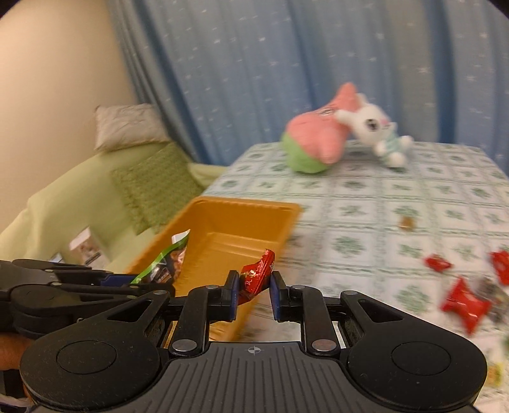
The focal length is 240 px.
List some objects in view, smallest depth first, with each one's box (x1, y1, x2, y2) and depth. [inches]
- small brown candy: [399, 216, 415, 231], 13.1 in
- orange plastic tray: [127, 196, 301, 341], 17.5 in
- white rabbit plush toy: [335, 93, 413, 168], 17.5 in
- pink plush toy: [282, 83, 359, 173], 18.8 in
- beige pillow: [95, 104, 169, 151], 43.7 in
- green cushion: [112, 142, 203, 234], 45.0 in

